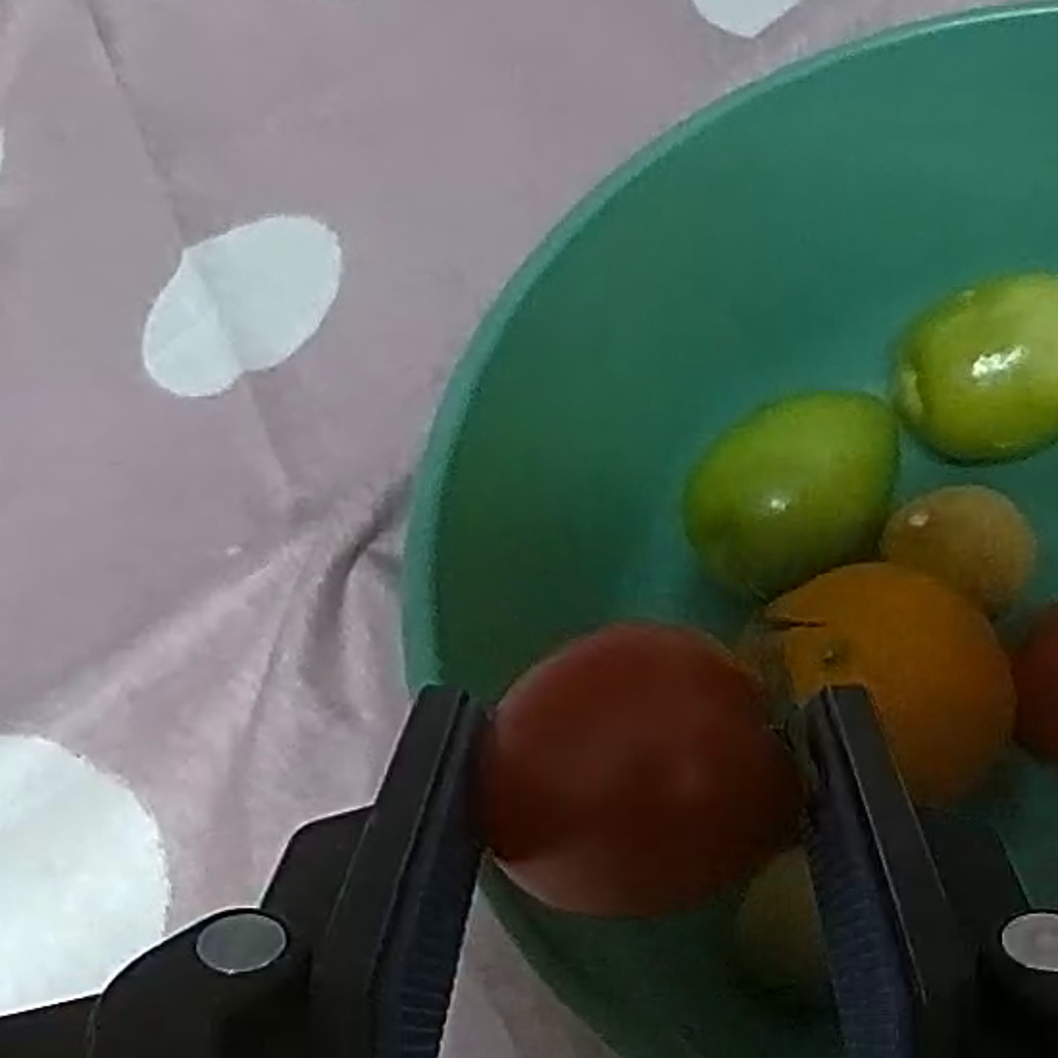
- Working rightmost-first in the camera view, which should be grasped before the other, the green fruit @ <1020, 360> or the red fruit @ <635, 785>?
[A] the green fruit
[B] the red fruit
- A
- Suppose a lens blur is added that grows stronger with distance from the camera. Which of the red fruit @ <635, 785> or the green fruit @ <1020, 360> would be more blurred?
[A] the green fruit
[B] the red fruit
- A
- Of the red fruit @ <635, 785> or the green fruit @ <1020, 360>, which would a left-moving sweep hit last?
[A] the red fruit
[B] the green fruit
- A
